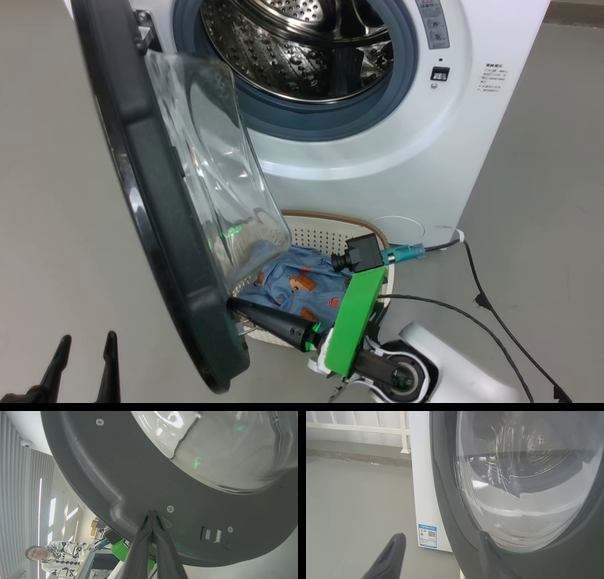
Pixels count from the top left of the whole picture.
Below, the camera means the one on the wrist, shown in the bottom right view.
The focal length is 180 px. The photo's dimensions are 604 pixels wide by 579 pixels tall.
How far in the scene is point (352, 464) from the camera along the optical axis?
4.038 ft

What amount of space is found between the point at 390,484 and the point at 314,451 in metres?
0.706

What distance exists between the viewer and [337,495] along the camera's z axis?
2.975 ft

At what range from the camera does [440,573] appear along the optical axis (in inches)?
22.74

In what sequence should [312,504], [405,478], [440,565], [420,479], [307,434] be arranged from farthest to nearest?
[307,434], [405,478], [312,504], [440,565], [420,479]

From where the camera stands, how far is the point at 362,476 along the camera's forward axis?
1101 mm

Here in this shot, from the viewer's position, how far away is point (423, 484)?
0.504 m

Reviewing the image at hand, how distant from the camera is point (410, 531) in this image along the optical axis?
0.725m

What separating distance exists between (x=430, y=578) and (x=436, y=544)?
0.112 m

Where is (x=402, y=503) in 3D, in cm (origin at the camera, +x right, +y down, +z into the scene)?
(-26.4, 4.6, 89.4)

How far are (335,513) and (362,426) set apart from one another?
0.730 metres

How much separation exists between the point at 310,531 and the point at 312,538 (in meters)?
0.053

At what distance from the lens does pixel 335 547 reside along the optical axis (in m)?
0.625

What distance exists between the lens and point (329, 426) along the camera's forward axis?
4.160 feet

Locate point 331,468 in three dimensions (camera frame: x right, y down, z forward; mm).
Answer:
(-823, -174, 1159)

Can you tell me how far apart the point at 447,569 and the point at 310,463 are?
1.253 m

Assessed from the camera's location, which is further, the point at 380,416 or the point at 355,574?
the point at 380,416

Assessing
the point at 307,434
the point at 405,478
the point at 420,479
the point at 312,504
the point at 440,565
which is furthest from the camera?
the point at 307,434

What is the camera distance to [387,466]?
1256 millimetres

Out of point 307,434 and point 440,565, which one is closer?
point 440,565

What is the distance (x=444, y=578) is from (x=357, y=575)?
27.8 centimetres

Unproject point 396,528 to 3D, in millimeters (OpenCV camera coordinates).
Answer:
(-246, 143, 734)

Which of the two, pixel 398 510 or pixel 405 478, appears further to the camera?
pixel 405 478
